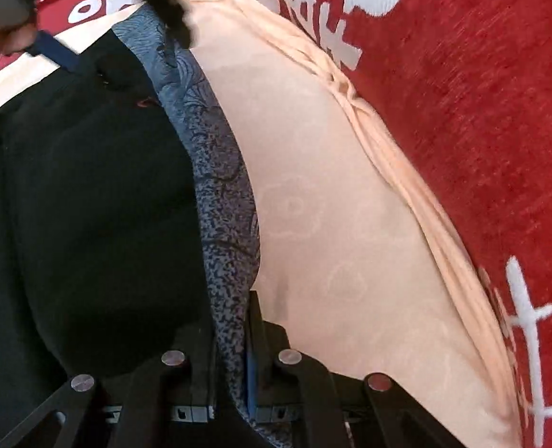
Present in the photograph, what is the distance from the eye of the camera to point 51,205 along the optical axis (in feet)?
0.531

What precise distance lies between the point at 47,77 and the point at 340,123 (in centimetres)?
30.3

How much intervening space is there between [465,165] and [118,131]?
0.238 meters

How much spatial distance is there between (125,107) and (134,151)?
4.7cm

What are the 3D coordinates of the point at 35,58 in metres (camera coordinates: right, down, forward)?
(-0.300, -0.222, 0.239)

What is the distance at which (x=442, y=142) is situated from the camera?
0.538 feet

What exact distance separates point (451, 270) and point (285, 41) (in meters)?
0.267

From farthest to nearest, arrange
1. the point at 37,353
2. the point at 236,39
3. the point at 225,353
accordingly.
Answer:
the point at 236,39 → the point at 37,353 → the point at 225,353

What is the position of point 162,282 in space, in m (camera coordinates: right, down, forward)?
(-0.060, 0.032, 0.148)

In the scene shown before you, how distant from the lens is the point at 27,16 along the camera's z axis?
0.101 meters

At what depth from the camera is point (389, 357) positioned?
0.564 feet

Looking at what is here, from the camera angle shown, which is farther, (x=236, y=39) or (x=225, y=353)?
(x=236, y=39)

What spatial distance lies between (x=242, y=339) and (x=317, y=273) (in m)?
0.110

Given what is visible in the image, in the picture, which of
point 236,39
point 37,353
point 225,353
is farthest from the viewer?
point 236,39

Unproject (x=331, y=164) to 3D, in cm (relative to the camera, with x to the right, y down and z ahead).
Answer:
(4.4, -4.6, 22.8)

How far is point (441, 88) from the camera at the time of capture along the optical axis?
148 millimetres

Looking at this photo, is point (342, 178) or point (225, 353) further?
point (342, 178)

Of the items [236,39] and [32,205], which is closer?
[32,205]

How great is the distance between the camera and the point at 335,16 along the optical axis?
0.643 feet

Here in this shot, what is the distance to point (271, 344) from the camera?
82 mm

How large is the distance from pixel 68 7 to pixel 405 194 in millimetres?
608

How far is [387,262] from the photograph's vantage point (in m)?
0.202

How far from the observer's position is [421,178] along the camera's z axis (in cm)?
20.1
